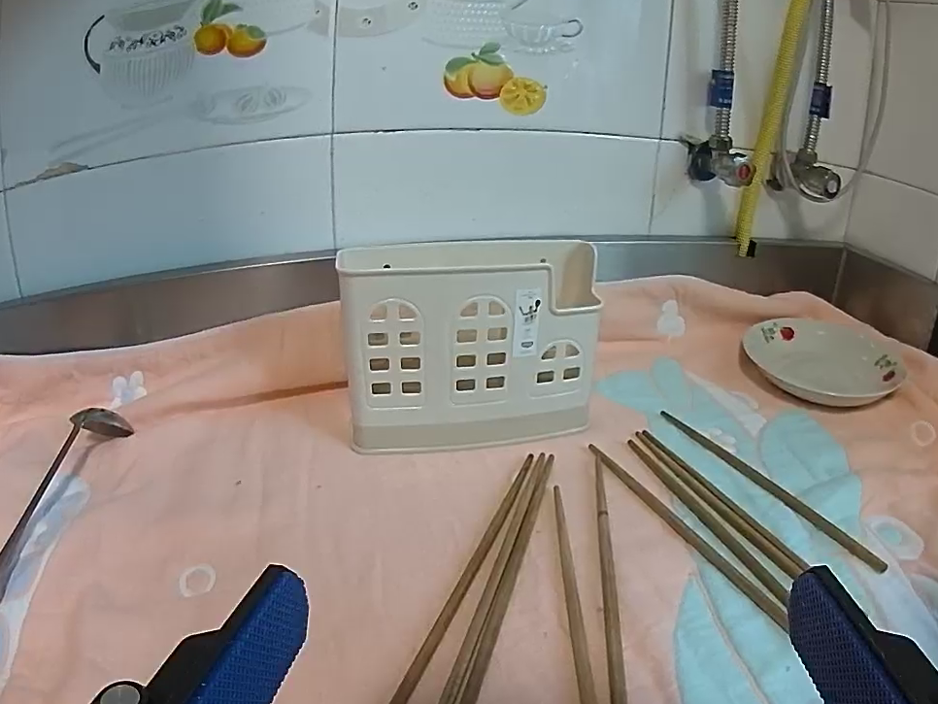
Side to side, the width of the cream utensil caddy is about 18.6 centimetres.
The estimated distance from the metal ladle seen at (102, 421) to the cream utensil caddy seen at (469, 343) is 30.7 centimetres.
